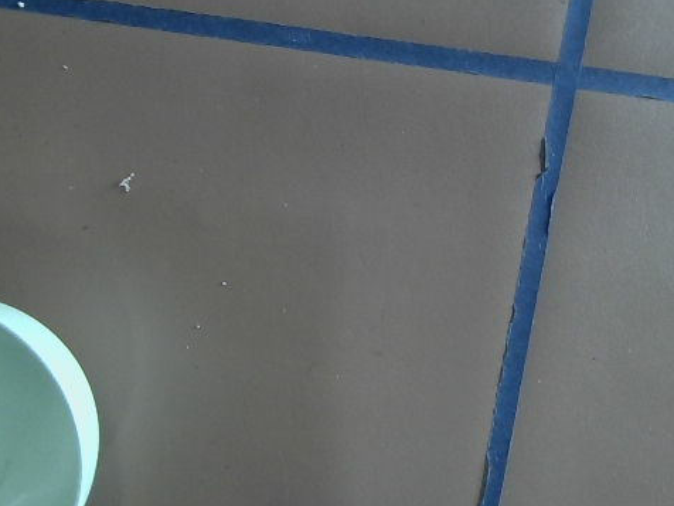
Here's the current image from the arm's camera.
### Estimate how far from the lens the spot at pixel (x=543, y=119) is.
~285 mm

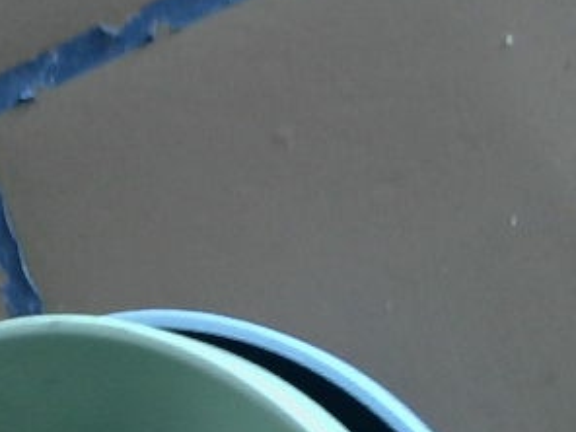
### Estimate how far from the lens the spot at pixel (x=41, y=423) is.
~187 mm

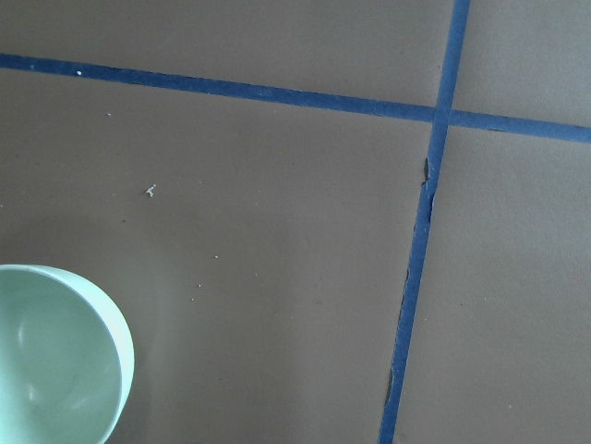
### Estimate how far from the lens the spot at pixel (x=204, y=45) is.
~286 mm

